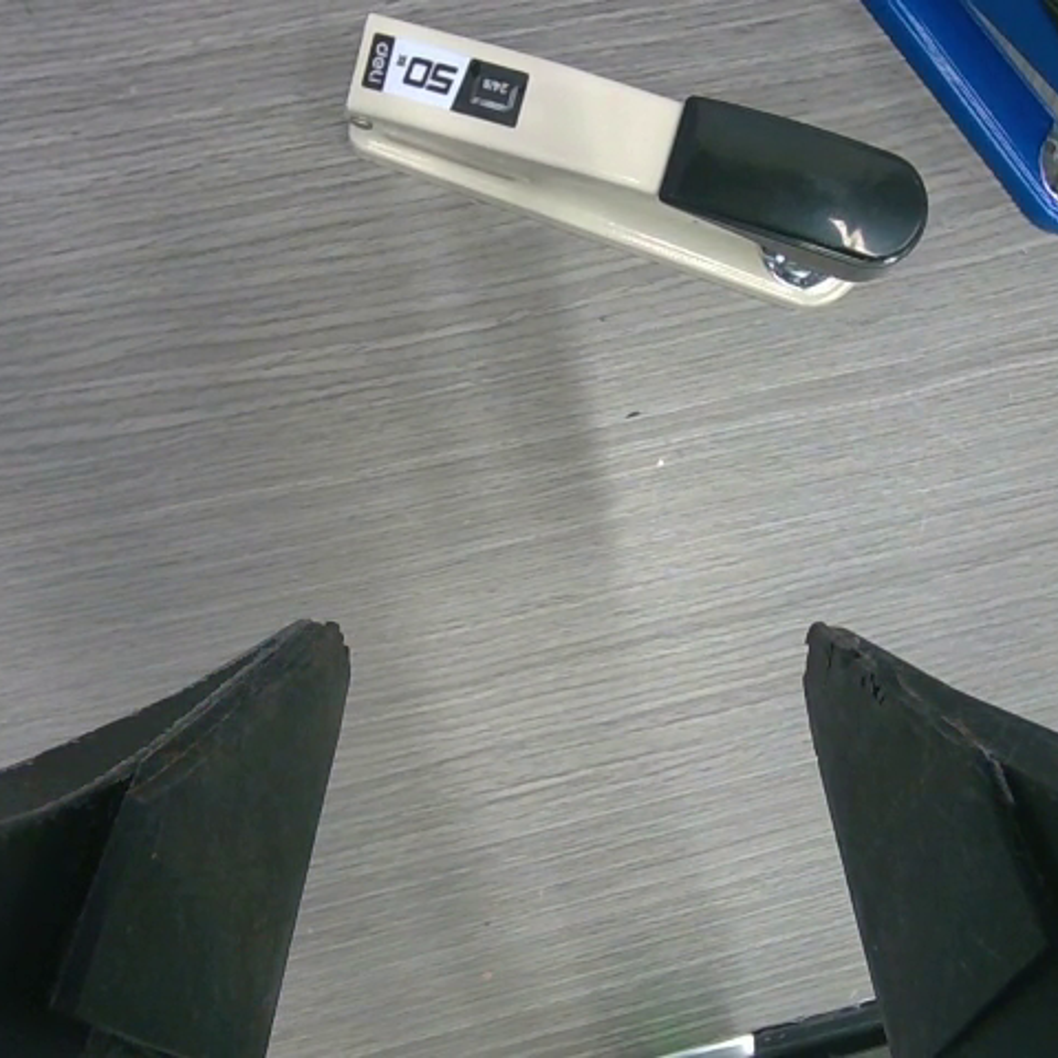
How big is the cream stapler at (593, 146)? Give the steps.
Physical span ≈ 13.9 cm
Edge pixels: (356, 68), (906, 251)
Span in the image = √((906 - 356)² + (251 - 68)²) = 580 px
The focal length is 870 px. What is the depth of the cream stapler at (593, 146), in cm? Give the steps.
Depth = focal length × physical span / span in the image = 870 × 13.9 / 580 = 20.9 cm
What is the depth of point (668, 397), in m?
0.266
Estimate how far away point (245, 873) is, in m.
0.104
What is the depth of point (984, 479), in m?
0.284
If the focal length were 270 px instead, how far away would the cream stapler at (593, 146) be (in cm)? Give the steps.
Depth = focal length × physical span / span in the image = 270 × 13.9 / 580 = 6.5 cm
